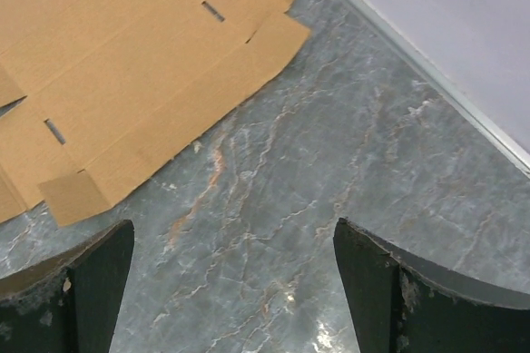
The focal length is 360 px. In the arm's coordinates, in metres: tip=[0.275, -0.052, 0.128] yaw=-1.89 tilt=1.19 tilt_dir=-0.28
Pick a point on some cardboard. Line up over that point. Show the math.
Cardboard: pixel (125, 74)
Where the gripper would land: (248, 258)
Offset right in the picture ≈ -0.104 m
Offset up in the picture ≈ 0.159 m
Picture right, in the arm's axes = (cos(yaw), sin(yaw)) = (cos(-1.89), sin(-1.89)) = (-0.314, -0.949)
Picture up, in the arm's axes = (-sin(yaw), cos(yaw)) = (0.949, -0.314)
Move = offset right × picture right + offset up × picture up = -0.104 × (-0.314, -0.949) + 0.159 × (0.949, -0.314) = (0.184, 0.049) m
New position = tip + move = (0.275, -0.052) + (0.184, 0.049) = (0.459, -0.003) m
Length of the move = √(0.184² + 0.049²) = 0.190 m
Lined up before moving (within 0.02 m)? 0.190 ≥ 0.02, so no
